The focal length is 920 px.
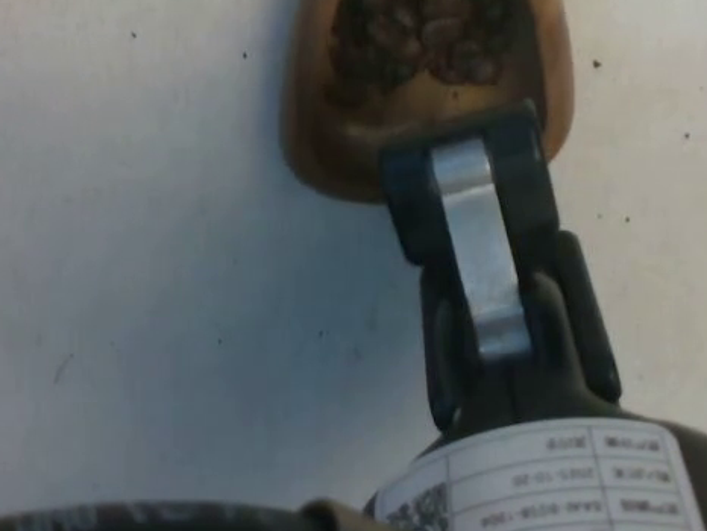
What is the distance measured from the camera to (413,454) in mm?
333

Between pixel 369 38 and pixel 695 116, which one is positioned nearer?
pixel 369 38

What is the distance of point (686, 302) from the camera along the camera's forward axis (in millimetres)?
305

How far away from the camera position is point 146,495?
33.2cm

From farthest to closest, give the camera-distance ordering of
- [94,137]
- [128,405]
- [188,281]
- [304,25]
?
[128,405] → [188,281] → [94,137] → [304,25]

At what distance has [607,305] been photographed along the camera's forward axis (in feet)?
0.992

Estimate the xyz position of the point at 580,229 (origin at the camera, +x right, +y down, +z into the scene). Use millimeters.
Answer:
(70, -11, 285)

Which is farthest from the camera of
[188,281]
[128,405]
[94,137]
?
[128,405]

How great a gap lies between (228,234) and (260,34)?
0.061 m

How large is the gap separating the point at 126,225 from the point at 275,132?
5.2cm

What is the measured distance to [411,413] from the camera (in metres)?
0.322

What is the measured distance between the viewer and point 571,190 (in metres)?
0.277

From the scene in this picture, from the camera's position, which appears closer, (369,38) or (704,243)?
(369,38)

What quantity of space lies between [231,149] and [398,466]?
0.139 metres

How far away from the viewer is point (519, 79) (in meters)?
0.246

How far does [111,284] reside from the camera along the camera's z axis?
0.282m

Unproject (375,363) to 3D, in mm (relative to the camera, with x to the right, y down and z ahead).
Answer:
(7, 33, 308)

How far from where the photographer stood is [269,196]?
0.270 metres

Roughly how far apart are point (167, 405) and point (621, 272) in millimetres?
156

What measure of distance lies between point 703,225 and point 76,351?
0.201 metres

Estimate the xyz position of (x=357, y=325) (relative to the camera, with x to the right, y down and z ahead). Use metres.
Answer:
(0.001, 0.019, 0.298)

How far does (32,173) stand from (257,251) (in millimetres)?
66

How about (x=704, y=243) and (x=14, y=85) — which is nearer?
(x=14, y=85)
